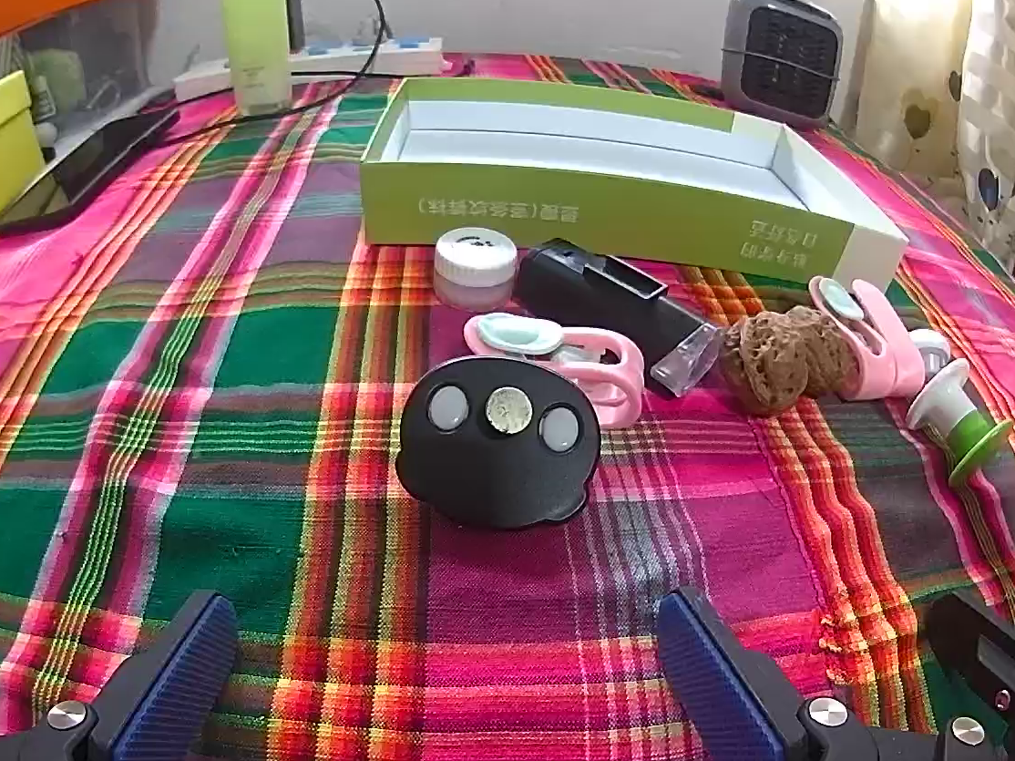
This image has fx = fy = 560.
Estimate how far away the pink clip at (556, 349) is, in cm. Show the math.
Actual size ≈ 4.6 cm
Endpoints: (493, 312), (642, 399)
Size in the image = √((642 − 493)² + (399 − 312)²) = 173 px
Depth = focal length × actual size / size in the image = 560 × 4.6 / 173 = 14.9 cm
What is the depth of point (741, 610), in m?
0.11
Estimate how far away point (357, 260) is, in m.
0.20
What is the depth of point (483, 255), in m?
0.17
